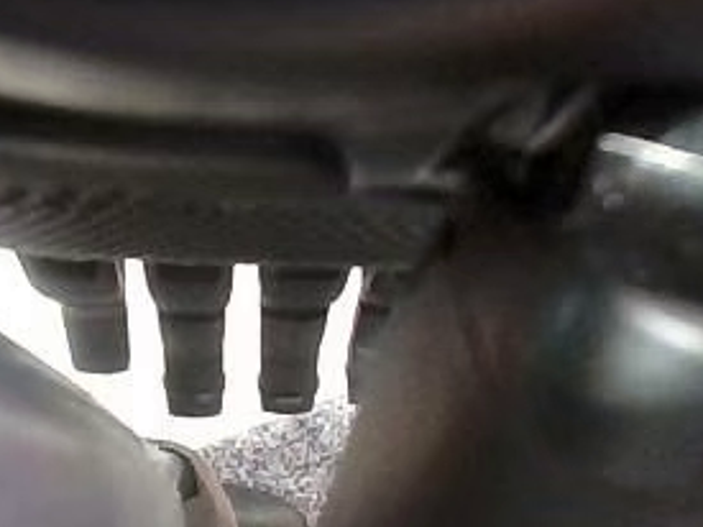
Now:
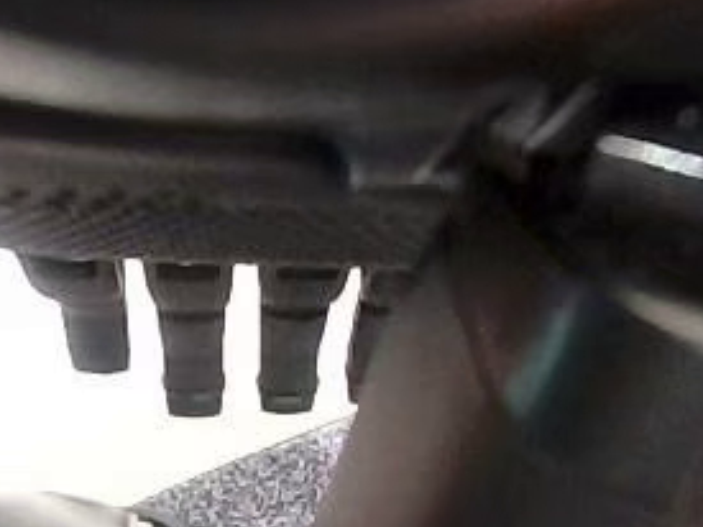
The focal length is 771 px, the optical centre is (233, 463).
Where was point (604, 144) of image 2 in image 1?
on the gripper
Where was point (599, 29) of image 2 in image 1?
on the gripper
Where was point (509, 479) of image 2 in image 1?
on the gripper
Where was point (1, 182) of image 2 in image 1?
on the gripper
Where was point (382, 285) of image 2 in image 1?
on the gripper
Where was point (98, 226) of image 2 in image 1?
on the gripper
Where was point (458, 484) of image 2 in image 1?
on the gripper
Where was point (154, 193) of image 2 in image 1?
on the gripper
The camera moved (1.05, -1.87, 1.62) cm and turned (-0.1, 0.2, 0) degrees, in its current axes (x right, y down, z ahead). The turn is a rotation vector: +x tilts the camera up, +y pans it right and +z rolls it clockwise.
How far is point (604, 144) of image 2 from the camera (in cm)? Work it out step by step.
Same point in image 1: it moves with the camera, so can't triangulate
Depth by eye ≈ 5.4 cm
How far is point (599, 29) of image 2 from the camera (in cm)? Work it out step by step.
Same point in image 1: it moves with the camera, so can't triangulate
Depth by eye ≈ 4.9 cm
